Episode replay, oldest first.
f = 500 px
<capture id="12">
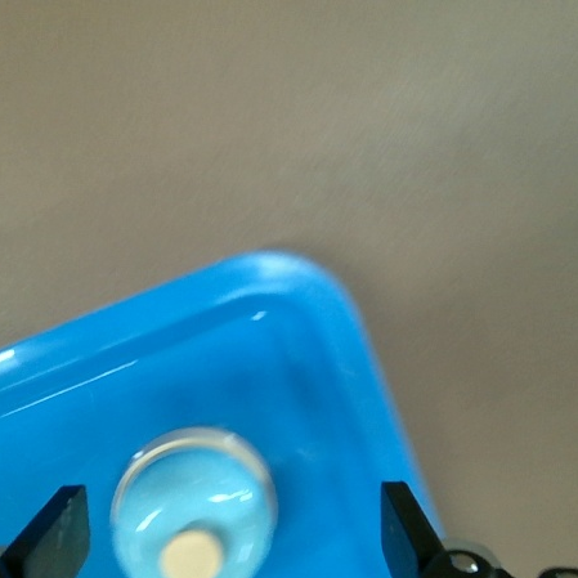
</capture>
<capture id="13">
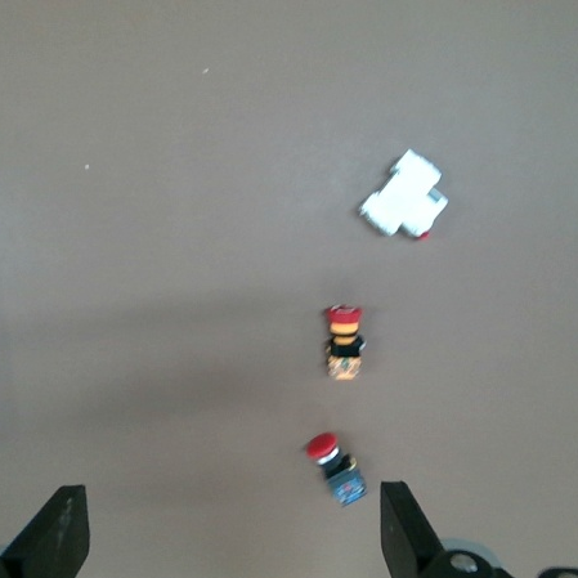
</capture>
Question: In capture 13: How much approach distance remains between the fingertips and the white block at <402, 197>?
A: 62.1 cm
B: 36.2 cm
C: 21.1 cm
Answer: B

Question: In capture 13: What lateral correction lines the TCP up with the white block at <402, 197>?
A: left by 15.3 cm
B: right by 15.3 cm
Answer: B

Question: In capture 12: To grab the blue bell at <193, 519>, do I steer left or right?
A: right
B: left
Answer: B

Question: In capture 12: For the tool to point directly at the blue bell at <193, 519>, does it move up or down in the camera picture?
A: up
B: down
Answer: B

